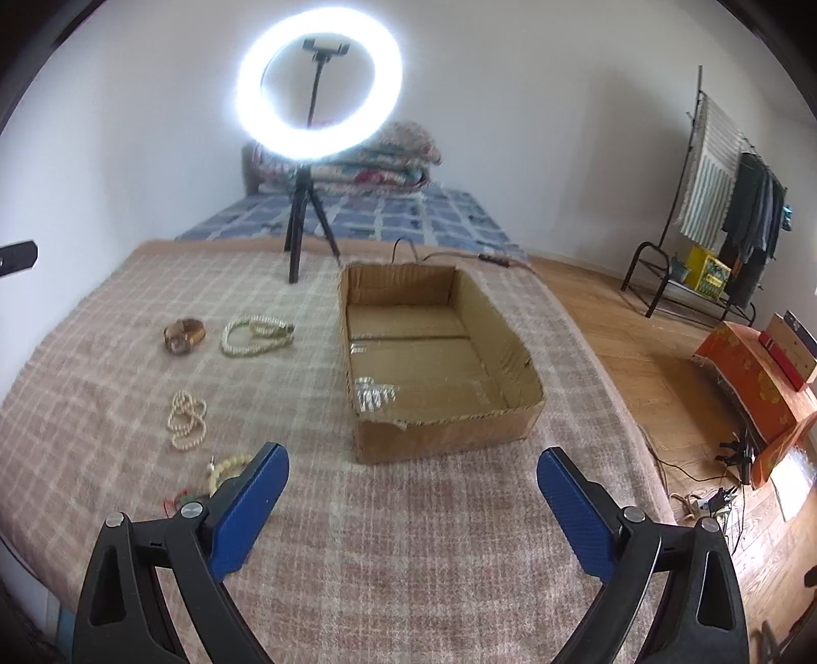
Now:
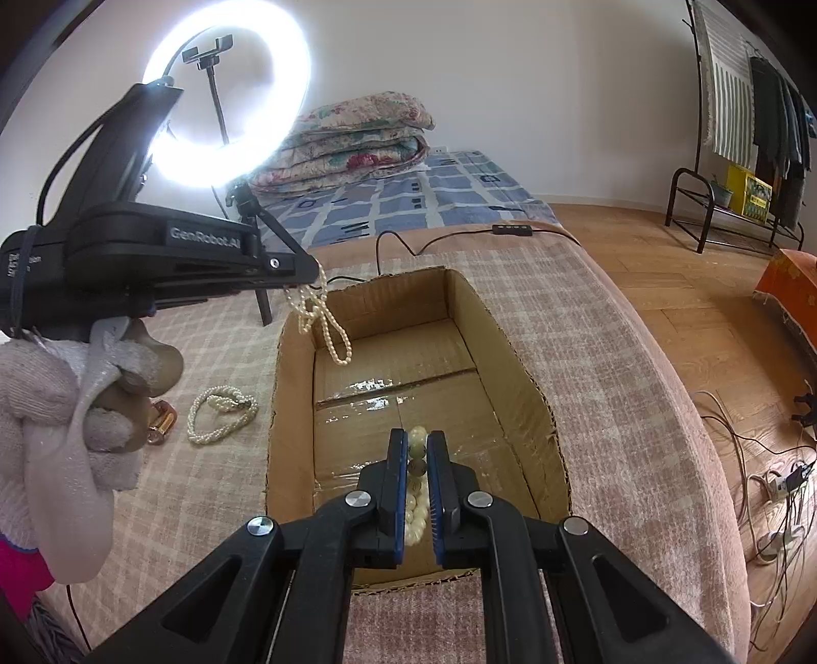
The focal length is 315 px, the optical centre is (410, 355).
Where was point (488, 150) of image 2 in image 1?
[477, 194]
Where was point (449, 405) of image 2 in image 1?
[450, 354]
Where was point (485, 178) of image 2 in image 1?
[472, 218]
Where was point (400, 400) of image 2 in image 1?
[415, 345]
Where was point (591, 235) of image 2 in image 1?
[550, 286]
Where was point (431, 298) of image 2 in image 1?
[440, 287]
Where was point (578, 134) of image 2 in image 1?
[560, 196]
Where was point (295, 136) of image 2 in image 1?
hidden
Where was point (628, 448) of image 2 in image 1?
[571, 401]
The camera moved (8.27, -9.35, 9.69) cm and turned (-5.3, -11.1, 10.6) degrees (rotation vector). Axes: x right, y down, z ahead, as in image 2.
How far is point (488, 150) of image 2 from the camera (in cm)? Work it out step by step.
In image 1: (477, 194)
Lens distortion: too large to triangulate
Estimated depth ≈ 130.1 cm
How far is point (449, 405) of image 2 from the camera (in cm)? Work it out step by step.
In image 1: (450, 354)
Lens distortion: small
Corrected for the turn = (450, 354) rotated by (5.3, 11.1, -10.6) degrees = (511, 311)
Parallax in y = 311 - 405 = -94 px
Pixels from centre = 311 - 355 = -44 px
Depth = (focal length · move down - pixels from centre · move ahead) / parallax = (315 · (-9.35) - (-44) · 9.69) / (-94) = (-2945.25 - (-426.36)) / (-94) = -2518.89 / (-94) = 26.8 cm
